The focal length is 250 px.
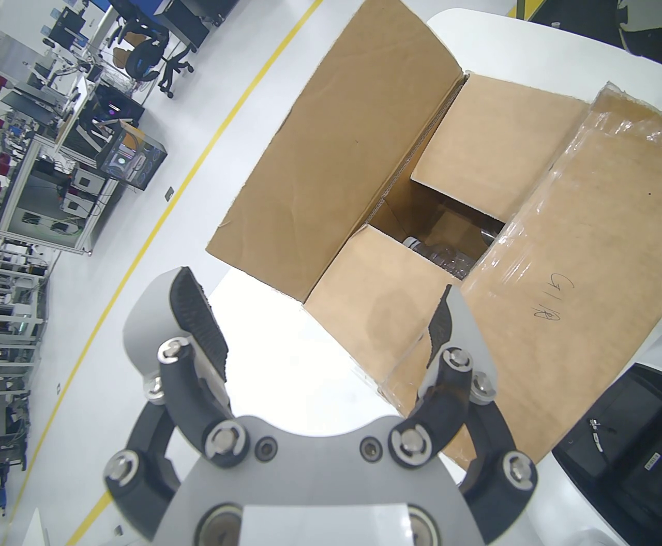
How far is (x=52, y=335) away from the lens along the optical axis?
2948 millimetres

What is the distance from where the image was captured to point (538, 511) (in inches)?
18.24

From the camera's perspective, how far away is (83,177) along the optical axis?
7.728ft

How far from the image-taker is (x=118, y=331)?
2055 millimetres

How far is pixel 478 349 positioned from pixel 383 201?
234 mm

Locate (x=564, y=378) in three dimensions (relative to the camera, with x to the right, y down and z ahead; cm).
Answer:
(17.5, 7.4, 16.6)

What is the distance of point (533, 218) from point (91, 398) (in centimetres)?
313.6

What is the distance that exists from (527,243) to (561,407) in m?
0.124

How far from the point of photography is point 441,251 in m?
0.356

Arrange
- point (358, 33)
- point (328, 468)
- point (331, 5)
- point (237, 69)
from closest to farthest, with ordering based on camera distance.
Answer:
point (328, 468) < point (358, 33) < point (331, 5) < point (237, 69)

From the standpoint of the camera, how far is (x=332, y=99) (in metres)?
0.231

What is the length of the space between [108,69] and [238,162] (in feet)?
12.040

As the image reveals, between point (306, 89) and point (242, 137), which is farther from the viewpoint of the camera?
point (242, 137)

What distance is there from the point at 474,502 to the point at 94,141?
328.4 centimetres

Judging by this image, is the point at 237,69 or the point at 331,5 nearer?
the point at 331,5

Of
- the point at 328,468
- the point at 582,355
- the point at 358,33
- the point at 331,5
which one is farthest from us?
the point at 331,5

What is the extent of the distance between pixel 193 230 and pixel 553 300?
2.044 m

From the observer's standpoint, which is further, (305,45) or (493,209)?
(305,45)

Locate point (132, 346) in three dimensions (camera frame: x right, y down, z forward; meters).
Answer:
(-0.067, 0.025, 0.085)

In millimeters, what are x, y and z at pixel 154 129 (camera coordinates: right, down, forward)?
(-1897, -1650, 2671)

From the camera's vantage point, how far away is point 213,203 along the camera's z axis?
5.838ft

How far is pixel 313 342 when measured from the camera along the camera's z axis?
42.0 cm

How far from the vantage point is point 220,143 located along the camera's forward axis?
191.9 centimetres
